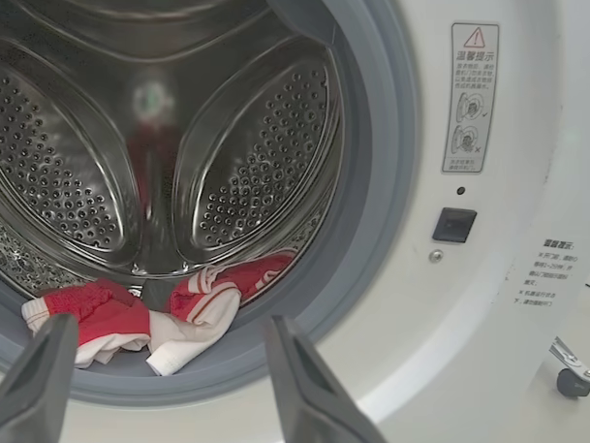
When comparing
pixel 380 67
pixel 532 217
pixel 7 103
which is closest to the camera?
pixel 380 67

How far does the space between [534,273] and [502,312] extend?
0.100ft

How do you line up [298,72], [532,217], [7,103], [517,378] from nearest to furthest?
[532,217]
[517,378]
[7,103]
[298,72]

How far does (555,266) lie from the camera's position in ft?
1.087

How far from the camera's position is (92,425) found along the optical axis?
32.4 cm

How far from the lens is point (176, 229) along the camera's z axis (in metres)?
0.658

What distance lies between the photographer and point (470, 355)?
0.346m

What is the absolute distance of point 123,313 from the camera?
0.360 meters

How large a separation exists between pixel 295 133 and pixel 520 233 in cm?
38.6

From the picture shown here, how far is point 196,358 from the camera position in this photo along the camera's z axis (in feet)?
1.132

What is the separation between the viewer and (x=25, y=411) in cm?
6.7

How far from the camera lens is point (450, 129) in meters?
0.301

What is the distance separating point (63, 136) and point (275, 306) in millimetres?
385

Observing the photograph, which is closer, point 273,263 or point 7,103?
point 273,263

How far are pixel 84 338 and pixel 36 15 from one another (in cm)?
39.2

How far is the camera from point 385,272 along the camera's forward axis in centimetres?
33.0

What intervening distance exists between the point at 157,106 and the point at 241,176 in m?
0.148

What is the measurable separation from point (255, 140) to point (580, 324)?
3.887ft

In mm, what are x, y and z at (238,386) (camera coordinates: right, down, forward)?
(-39, 120, 335)

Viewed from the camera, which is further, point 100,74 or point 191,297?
point 100,74

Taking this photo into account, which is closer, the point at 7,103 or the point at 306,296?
the point at 306,296

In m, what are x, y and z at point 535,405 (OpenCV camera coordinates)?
(0.466, 0.365, 1.012)

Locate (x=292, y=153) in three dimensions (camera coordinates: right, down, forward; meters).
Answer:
(-0.006, -0.089, 0.672)
